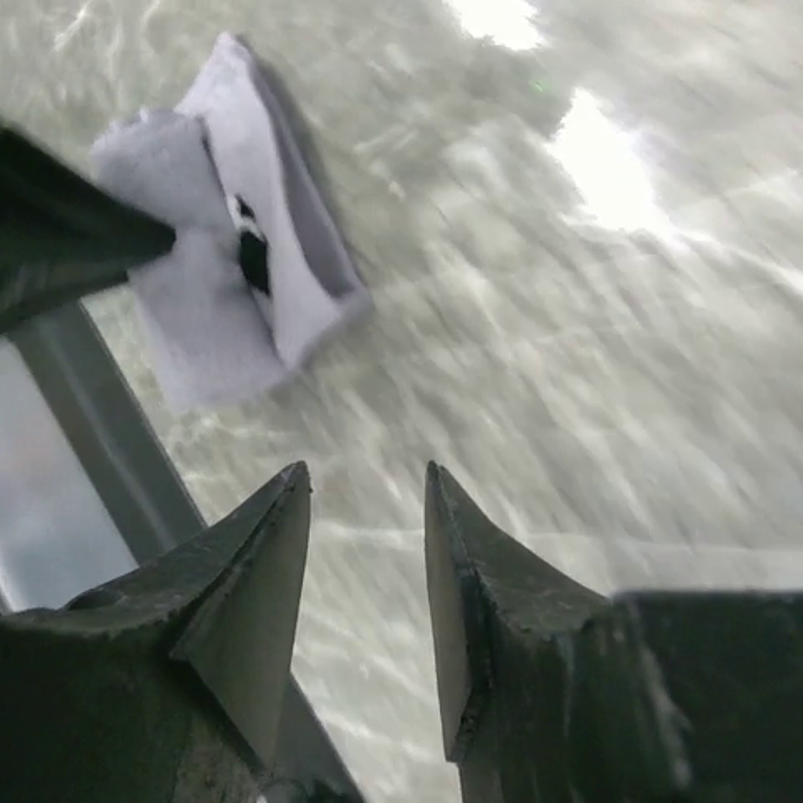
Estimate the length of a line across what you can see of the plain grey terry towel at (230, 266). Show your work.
Real span ≈ 12.6 cm
Endpoints: (157, 111), (284, 382)
Apparent span = sqrt((284 - 157)^2 + (382 - 111)^2) = 299 px
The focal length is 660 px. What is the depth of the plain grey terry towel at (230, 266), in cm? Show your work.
Distance from the camera = focal length * real span / apparent span = 660 * 12.6 / 299 = 27.8 cm
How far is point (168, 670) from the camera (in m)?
0.061
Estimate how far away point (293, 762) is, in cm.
42.9
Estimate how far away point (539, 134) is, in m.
0.197
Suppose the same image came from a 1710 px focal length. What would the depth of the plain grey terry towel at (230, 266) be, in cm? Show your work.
Distance from the camera = focal length * real span / apparent span = 1710 * 12.6 / 299 = 72.1 cm
